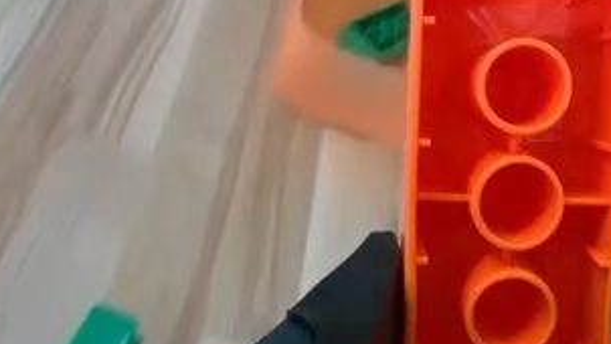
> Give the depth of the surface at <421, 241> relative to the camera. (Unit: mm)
93
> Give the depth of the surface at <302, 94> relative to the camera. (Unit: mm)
399
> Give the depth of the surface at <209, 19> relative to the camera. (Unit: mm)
429
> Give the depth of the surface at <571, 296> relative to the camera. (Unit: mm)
92
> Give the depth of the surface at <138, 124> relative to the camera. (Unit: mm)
372
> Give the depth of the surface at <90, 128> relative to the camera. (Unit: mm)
362
